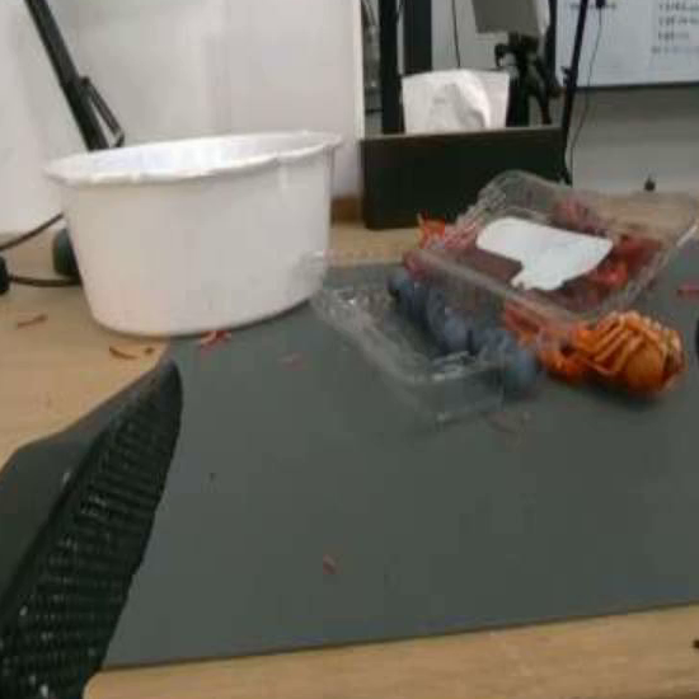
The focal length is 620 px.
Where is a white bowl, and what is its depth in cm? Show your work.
Location: (200, 225)
Endpoints: (75, 249), (329, 220)
Size in pixels = sqrt((329 - 75)^2 + (249 - 220)^2) = 256 px
Physical size ≈ 18.3 cm
Depth = focal length * physical size / size in pixels = 620 * 18.3 / 256 = 44.3 cm
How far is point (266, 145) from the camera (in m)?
0.598
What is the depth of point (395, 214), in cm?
69.9
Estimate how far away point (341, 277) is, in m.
0.517
